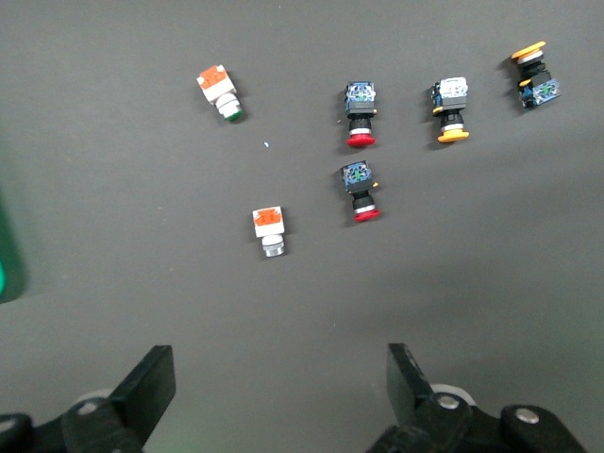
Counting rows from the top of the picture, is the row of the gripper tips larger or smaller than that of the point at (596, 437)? smaller
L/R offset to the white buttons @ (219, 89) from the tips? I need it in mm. 97 millimeters left
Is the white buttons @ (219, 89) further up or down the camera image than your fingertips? up
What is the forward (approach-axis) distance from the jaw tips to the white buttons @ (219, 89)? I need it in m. 0.310 meters
